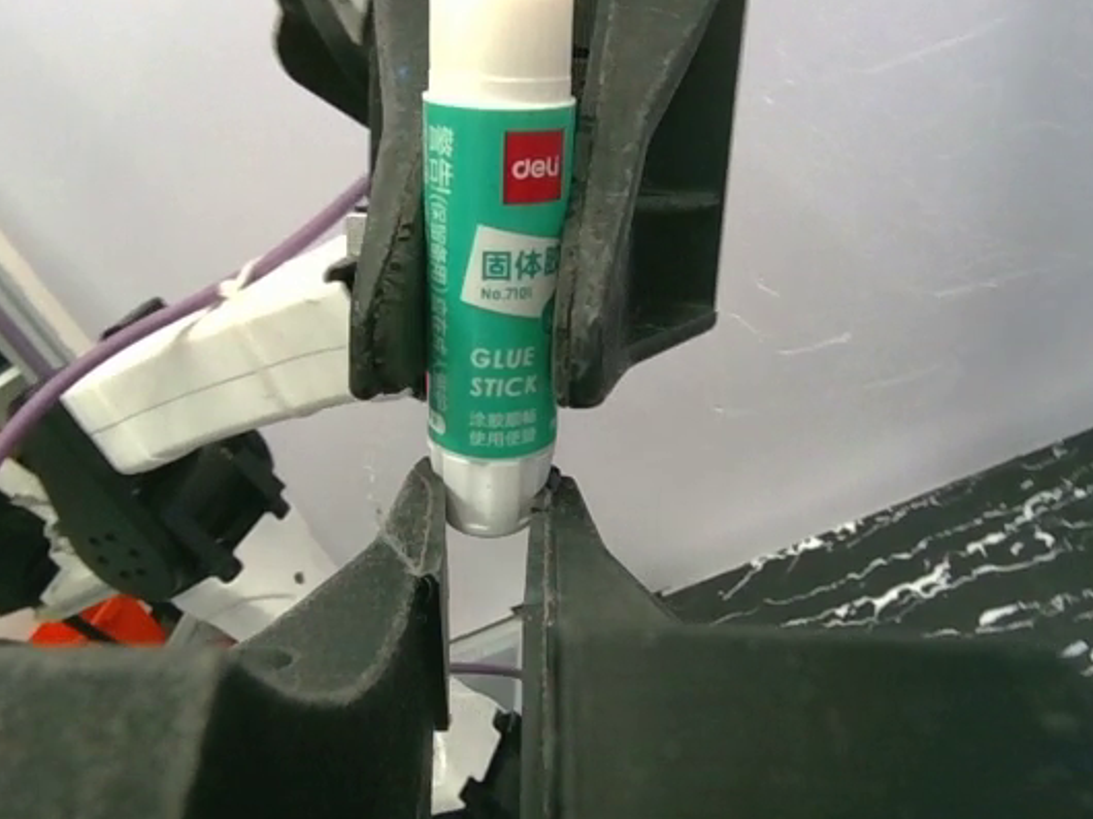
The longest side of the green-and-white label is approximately 5 centimetres.
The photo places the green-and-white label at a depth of 11 centimetres.
